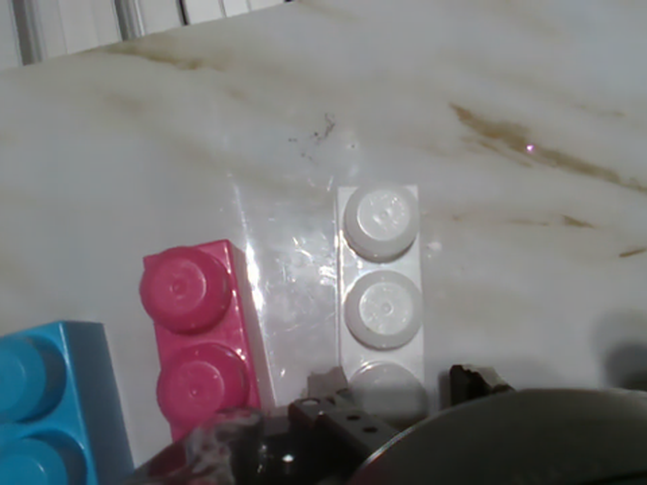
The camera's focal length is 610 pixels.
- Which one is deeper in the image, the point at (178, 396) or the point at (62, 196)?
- Probably the point at (62, 196).
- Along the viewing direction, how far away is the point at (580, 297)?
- I'd say 24.5 centimeters.
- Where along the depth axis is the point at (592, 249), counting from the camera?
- Roughly 24.7 centimeters from the viewpoint.
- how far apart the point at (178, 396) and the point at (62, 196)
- Close to 11.5 centimeters.
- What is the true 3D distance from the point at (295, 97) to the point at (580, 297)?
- approx 13.9 centimeters
